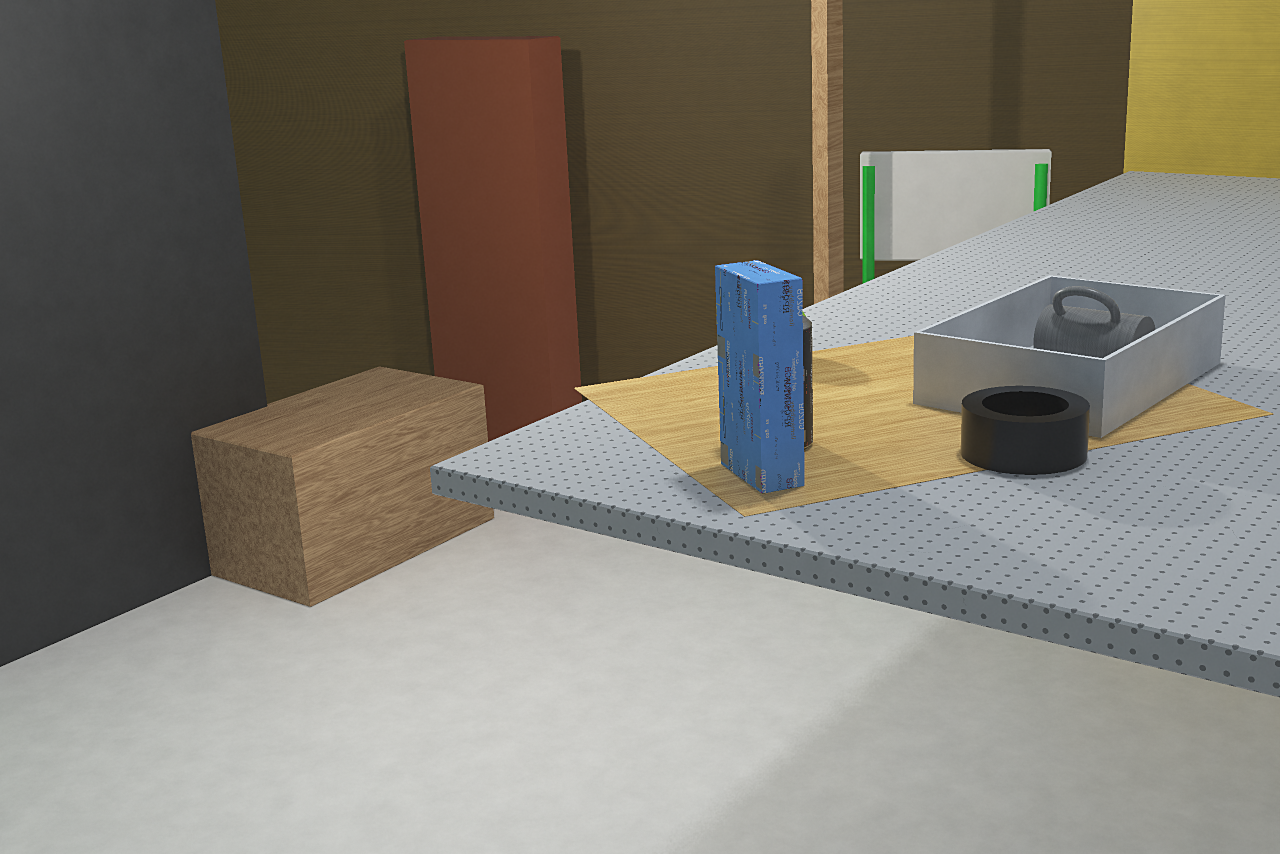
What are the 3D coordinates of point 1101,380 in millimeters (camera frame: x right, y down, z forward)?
(425, -43, 1361)

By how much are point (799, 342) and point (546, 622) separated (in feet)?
6.22

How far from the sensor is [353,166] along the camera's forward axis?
426.0 centimetres

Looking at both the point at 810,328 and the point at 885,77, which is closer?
the point at 810,328

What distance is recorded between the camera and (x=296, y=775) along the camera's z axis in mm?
2524

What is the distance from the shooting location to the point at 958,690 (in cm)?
270.2

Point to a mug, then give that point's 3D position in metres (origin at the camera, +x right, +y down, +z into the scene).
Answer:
(1087, 326), at (0.466, -0.105, 1.539)

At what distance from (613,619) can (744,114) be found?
157.0cm

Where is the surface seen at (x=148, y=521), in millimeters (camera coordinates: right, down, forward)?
(-1065, 205, 3204)

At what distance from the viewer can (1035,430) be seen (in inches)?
50.35

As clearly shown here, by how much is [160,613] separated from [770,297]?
232.2cm

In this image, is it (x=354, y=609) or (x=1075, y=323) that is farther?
(x=354, y=609)

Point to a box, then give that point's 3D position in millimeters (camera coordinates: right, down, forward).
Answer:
[761,374], at (102, -44, 1244)

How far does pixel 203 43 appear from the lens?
313.7 cm

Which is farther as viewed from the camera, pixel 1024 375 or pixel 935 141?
pixel 935 141

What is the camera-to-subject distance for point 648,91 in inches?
157.54

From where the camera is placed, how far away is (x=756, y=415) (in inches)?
49.68

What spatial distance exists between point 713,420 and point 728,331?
204mm

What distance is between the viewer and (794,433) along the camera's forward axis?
127.2cm
